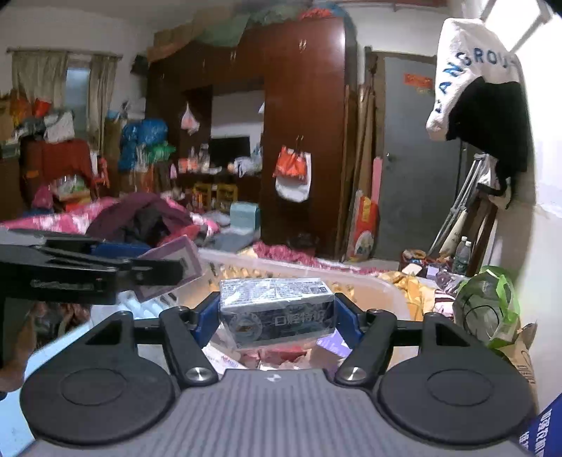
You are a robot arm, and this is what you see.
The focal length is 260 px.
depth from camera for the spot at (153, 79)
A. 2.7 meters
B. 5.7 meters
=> A
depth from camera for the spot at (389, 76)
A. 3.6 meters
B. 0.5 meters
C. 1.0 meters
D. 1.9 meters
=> D
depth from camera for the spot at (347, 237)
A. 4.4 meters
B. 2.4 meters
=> B
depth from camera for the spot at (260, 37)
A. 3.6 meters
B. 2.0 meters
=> B
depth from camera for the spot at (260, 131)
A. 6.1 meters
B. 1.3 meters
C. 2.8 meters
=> C
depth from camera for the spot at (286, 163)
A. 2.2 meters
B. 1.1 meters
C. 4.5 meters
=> A
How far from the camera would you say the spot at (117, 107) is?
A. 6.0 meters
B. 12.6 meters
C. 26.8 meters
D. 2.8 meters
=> D
